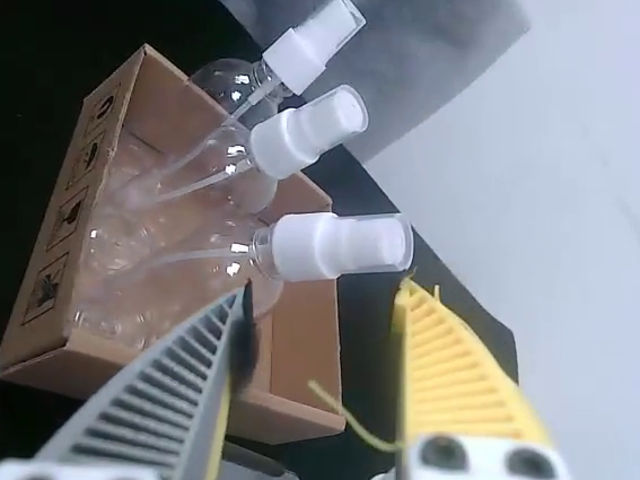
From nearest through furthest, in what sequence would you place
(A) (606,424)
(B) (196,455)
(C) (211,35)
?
1. (B) (196,455)
2. (C) (211,35)
3. (A) (606,424)

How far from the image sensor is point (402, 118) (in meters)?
0.587

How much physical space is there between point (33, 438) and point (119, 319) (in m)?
0.060

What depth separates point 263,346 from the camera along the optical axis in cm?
31.7

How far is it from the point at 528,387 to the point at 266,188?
725 millimetres

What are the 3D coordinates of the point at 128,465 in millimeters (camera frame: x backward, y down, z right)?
(-77, 34, -29)

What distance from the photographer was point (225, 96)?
0.762 feet

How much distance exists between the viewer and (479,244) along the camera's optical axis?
83.7 centimetres

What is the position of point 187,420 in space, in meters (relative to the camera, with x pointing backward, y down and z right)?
(-0.087, 0.030, -0.022)

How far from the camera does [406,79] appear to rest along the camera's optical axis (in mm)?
527

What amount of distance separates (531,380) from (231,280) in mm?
736

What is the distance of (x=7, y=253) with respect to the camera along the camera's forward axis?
0.209m

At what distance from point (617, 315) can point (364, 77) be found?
522 mm

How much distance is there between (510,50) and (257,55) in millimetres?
261

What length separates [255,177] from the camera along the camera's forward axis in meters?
0.206

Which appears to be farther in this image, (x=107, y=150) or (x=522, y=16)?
(x=522, y=16)

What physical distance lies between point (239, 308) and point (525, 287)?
0.771 m

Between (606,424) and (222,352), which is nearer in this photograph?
(222,352)

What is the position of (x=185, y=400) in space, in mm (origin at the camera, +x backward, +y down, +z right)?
(-91, 28, -24)

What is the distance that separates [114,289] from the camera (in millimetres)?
242

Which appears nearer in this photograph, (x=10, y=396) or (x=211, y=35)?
(x=10, y=396)

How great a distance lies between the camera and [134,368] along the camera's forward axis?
0.310 feet

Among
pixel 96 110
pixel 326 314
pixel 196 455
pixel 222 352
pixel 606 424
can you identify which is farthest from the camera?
pixel 606 424
